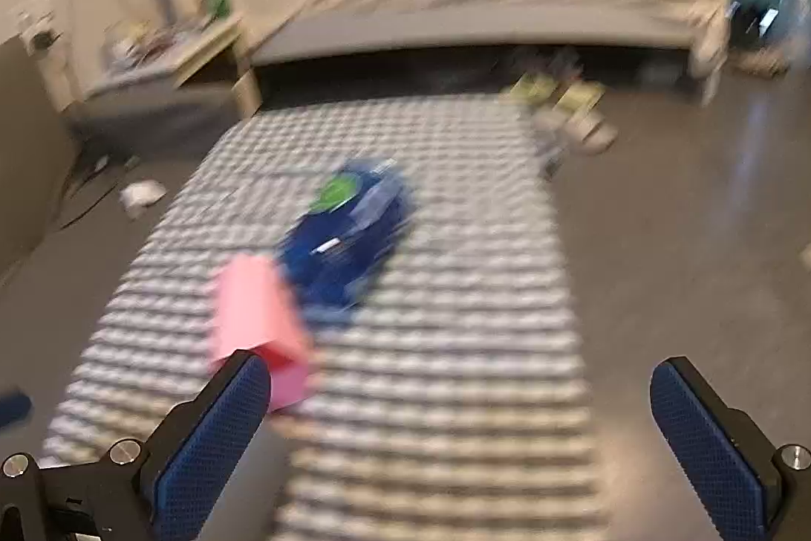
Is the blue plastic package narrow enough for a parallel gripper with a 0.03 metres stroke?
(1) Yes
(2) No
2

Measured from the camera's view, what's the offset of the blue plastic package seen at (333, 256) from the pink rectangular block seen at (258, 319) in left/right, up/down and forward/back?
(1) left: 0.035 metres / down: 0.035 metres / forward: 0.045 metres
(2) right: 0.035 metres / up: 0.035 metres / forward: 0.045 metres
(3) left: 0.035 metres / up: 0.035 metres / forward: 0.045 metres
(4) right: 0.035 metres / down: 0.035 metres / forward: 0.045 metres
2

